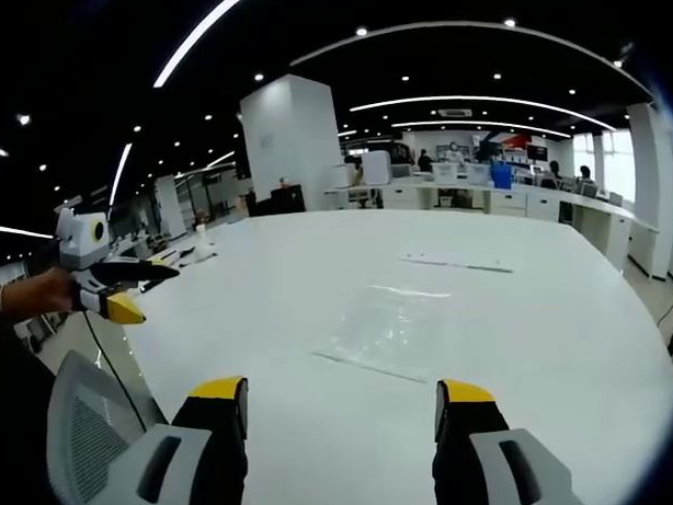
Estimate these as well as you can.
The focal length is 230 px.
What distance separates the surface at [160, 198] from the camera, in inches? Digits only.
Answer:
183.6
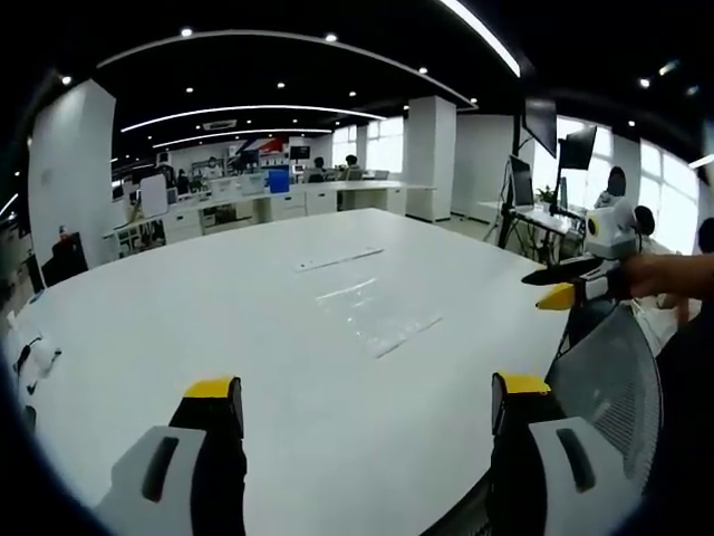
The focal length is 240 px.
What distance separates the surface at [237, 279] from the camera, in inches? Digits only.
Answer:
21.5
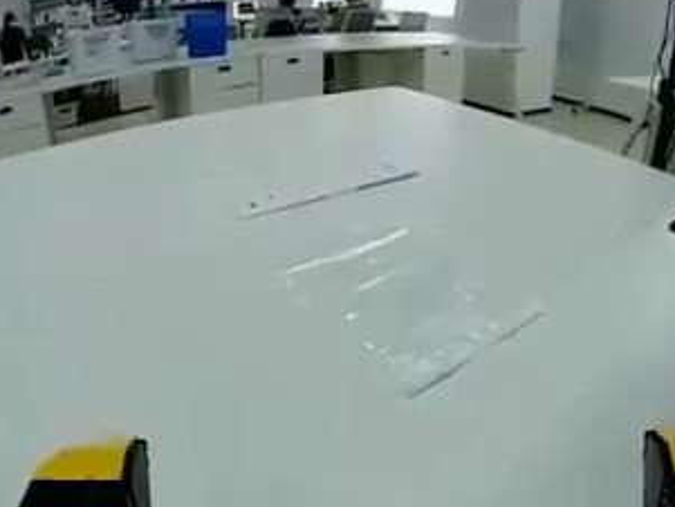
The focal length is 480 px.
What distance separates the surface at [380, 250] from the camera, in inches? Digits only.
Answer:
20.5
